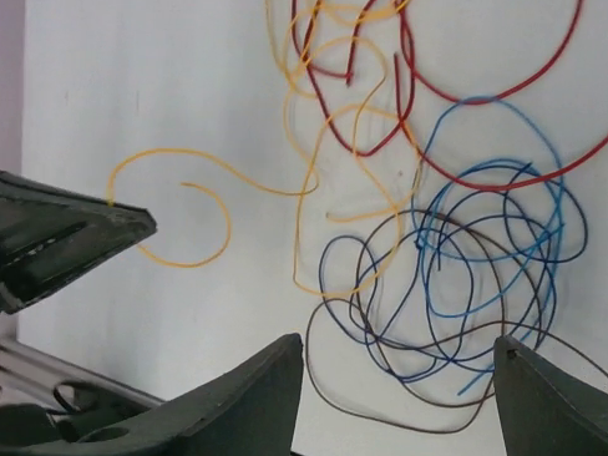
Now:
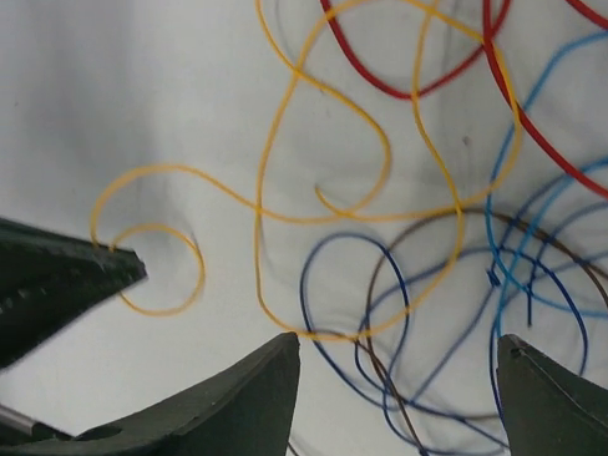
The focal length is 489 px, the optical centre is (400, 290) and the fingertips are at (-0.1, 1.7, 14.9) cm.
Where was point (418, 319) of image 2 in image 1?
[382, 282]
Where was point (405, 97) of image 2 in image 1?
[366, 155]
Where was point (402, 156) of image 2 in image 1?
[368, 187]
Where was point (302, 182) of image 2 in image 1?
[319, 215]
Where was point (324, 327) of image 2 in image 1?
[331, 294]
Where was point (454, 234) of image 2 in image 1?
[397, 227]
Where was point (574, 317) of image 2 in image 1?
[464, 262]
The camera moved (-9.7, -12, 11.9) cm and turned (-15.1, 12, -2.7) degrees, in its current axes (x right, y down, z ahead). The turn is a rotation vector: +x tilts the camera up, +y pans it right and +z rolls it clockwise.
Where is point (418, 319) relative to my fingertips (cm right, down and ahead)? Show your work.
In image 1: (382, 282)
Lens distortion: small
Corrected for the turn = (382, 282) rotated by (15.1, -12, 2.7) degrees = (277, 143)
Shift in y = 143 - 319 = -176 px
Pixels from centre = 143 - 290 = -147 px
Depth = (focal length * move down - pixels from centre * move ahead) / shift = (489 * (-12) - (-147) * 11.9) / (-176) = (-5868 - (-1749.3)) / (-176) = -4118.7 / (-176) = 23.4 cm
Right of the camera = (x - centre x) * depth / focal length = (418 - 400) * 23.4 / 489 = 0.9 cm
Down from the camera = (y - centre y) * depth / focal length = (319 - 290) * 23.4 / 489 = 1.4 cm
From the fingertips = (right, down, depth) - fingertips = (0.9, 1.4, 23.4) - (-0.1, 1.7, 14.9) = (1.0, -0.3, 8.5) cm
Is that point where the fingertips would close? no
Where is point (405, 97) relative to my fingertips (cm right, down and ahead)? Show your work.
In image 1: (366, 155)
Lens distortion: small
Corrected for the turn = (366, 155) rotated by (15.1, -12, 2.7) degrees = (259, -12)
Shift in x = 259 - 405 = -146 px
Pixels from centre = 259 - 400 = -141 px
Depth = (focal length * move right - pixels from centre * move ahead) / shift = (489 * (-9.7) - (-141) * 11.9) / (-146) = (-4743.3 - (-1677.9)) / (-146) = -3065.4 / (-146) = 21.0 cm
Right of the camera = (x - centre x) * depth / focal length = (405 - 400) * 21.0 / 489 = 0.2 cm
Down from the camera = (y - centre y) * depth / focal length = (97 - 290) * 21.0 / 489 = -8.3 cm
From the fingertips = (right, down, depth) - fingertips = (0.2, -8.3, 21.0) - (-0.1, 1.7, 14.9) = (0.3, -10.0, 6.1) cm
Is that point where the fingertips would close? no
